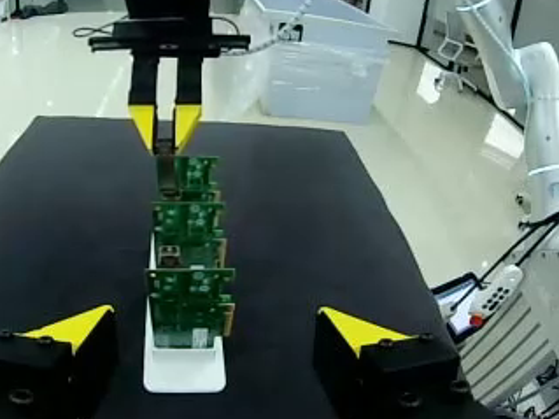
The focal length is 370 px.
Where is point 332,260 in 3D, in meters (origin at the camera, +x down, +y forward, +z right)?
(0.070, 0.503, 0.073)

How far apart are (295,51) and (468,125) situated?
2.023 m

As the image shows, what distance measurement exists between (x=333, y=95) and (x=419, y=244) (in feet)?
4.142

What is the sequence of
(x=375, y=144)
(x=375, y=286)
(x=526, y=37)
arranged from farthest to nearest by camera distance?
(x=526, y=37) > (x=375, y=144) > (x=375, y=286)

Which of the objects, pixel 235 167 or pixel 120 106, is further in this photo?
pixel 120 106

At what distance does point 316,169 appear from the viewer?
0.679m

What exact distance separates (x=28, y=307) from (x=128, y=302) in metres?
0.121

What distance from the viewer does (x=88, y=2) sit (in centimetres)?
430.9

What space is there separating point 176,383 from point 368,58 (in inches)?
98.26

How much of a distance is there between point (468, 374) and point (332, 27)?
215.1 centimetres

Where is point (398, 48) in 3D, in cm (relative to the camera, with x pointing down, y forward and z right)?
(-249.5, 527.9, 197.6)

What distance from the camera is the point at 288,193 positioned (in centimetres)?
60.4

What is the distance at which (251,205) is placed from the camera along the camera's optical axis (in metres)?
0.563

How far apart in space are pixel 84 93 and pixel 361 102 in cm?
208.7

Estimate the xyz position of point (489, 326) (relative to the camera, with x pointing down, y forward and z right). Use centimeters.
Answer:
(26.4, 69.1, 46.9)

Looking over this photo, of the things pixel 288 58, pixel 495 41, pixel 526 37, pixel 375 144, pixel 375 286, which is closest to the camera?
pixel 375 286

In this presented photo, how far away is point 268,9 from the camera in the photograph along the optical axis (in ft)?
7.081

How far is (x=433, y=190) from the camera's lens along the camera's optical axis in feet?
6.981

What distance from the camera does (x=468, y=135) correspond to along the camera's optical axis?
117.52 inches

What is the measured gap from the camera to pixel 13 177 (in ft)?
1.636

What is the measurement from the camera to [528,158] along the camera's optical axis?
2.110 ft

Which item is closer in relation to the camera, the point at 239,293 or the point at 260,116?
the point at 239,293
